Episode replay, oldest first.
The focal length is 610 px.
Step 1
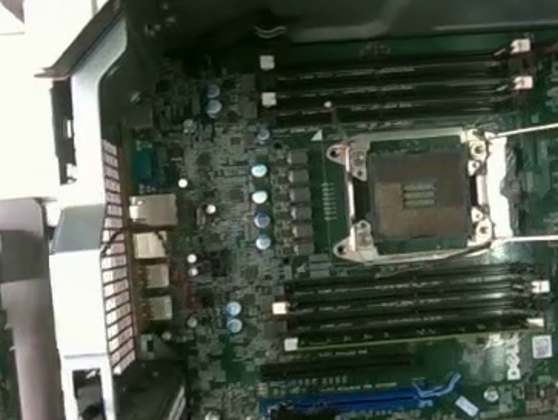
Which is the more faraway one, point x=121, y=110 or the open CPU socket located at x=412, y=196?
The open CPU socket located at x=412, y=196
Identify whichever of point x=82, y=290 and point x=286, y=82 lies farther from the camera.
Point x=286, y=82
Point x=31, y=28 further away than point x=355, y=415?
No
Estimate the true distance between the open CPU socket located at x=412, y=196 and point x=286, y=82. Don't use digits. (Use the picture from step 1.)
Ninety-eight millimetres
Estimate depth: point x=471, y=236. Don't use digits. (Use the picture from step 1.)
Three hundred fifty-four millimetres
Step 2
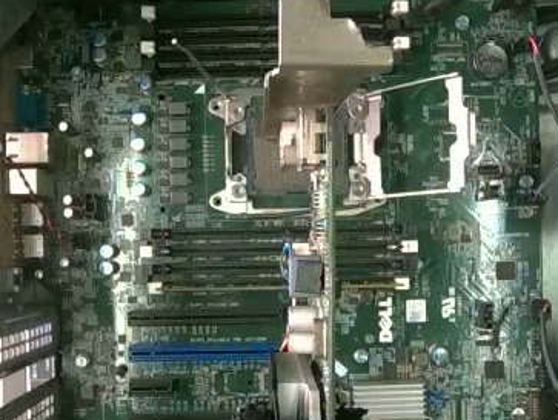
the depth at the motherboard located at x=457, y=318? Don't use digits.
Three hundred fifty-three millimetres
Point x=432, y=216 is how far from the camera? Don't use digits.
Three hundred fifty-eight millimetres
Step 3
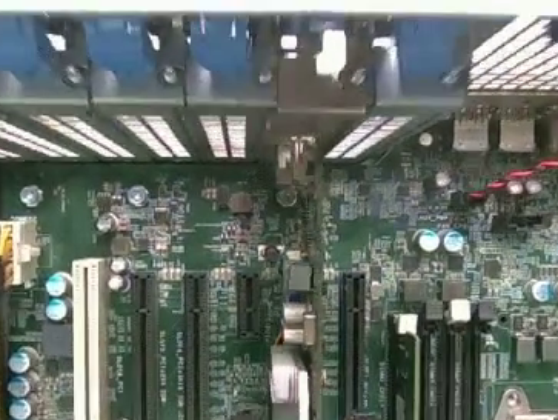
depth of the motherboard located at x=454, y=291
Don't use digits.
Two hundred thirty-seven millimetres
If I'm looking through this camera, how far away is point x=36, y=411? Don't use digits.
Two hundred thirty-one millimetres
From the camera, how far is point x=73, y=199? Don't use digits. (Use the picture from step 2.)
Three hundred forty-seven millimetres
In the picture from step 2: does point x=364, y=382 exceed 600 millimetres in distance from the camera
No
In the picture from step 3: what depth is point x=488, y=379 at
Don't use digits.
Two hundred forty-three millimetres
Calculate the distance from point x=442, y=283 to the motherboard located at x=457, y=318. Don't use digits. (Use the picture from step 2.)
Twenty-three millimetres
